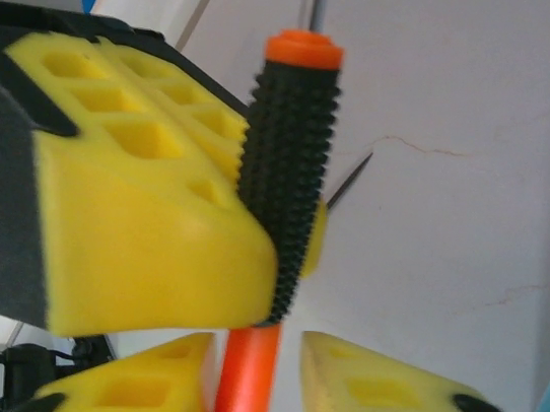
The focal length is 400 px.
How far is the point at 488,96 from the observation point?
0.305 metres

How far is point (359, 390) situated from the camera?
7.2 centimetres

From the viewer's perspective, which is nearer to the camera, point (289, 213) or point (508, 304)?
point (289, 213)

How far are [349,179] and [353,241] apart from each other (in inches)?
2.24

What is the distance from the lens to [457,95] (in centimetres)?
32.0

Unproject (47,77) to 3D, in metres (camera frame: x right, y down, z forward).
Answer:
(-0.039, -0.022, 0.066)

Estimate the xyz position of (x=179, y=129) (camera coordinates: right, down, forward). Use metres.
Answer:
(-0.017, -0.014, 0.072)

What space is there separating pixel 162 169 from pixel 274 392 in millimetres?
341

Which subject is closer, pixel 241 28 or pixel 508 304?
pixel 508 304

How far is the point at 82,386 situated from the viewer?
6.5 centimetres

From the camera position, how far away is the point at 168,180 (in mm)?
60

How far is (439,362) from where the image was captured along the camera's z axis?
10.97 inches

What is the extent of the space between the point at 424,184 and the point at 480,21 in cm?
13.7

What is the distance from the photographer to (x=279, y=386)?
1.157 ft

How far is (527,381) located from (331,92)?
268 millimetres

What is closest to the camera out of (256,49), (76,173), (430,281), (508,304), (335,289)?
(76,173)

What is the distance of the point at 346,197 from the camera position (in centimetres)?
36.1

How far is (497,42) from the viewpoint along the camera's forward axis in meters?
0.312

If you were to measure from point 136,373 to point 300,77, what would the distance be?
0.058 m

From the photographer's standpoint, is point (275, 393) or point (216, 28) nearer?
point (275, 393)

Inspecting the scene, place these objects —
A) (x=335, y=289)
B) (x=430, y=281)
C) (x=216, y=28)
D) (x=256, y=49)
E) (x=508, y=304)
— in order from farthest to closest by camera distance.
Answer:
(x=216, y=28) → (x=256, y=49) → (x=335, y=289) → (x=430, y=281) → (x=508, y=304)

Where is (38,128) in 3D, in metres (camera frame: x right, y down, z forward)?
(-0.034, -0.011, 0.056)

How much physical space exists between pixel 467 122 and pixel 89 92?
0.303 m
